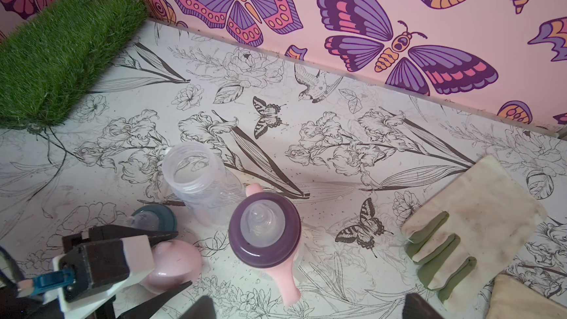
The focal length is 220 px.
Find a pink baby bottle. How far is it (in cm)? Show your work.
Location: (265, 223)
Edges: (230, 244), (298, 245)
Size in the image = sqrt((298 - 230)**2 + (245 - 244)**2) = 68 px
True size ~ 6.0 cm
Depth = focal length * true size / size in the image = 220 * 6.0 / 68 = 19.4 cm
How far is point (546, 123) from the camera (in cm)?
47.1
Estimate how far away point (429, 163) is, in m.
0.407
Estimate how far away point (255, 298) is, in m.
0.307
